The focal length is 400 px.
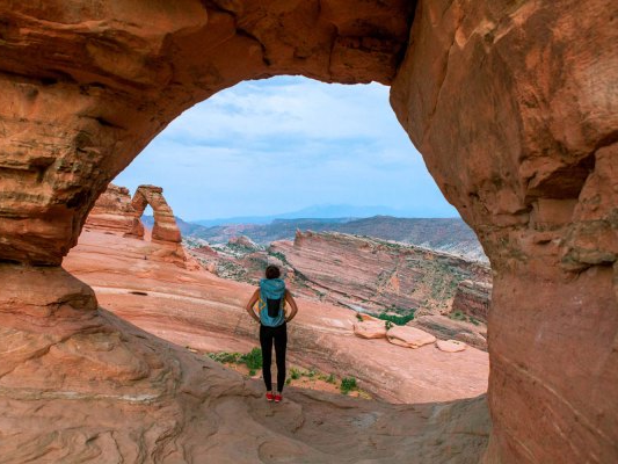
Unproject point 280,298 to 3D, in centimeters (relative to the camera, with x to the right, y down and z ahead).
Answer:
(-45, 102, 614)

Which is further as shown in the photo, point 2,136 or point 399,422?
point 399,422

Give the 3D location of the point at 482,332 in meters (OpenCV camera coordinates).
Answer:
(10.49, 6.06, 24.51)

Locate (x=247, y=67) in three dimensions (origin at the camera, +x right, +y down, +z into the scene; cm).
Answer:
(-95, -253, 616)

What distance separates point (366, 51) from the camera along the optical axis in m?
5.83

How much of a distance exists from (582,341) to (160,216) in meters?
23.2

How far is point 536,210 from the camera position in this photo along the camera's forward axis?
10.5 feet

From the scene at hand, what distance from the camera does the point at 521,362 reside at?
3204mm

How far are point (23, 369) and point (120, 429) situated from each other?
4.42 ft

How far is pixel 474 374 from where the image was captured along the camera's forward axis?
45.4 feet

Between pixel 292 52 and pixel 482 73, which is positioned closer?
pixel 482 73

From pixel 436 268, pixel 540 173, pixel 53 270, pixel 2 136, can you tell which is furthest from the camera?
pixel 436 268

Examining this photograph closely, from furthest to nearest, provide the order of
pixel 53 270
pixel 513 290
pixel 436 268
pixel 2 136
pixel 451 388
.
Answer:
pixel 436 268, pixel 451 388, pixel 53 270, pixel 2 136, pixel 513 290

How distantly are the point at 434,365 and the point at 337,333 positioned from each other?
12.6 ft

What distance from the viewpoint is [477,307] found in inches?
1120

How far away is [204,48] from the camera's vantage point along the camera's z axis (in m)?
5.29

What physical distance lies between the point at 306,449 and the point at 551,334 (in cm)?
369

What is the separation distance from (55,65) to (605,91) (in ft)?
18.1

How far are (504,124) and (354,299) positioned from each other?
117 ft

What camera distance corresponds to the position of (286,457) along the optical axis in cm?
500

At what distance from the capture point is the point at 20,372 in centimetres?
449

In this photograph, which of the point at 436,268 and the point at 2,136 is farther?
the point at 436,268

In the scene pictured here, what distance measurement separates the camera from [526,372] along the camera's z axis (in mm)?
3108
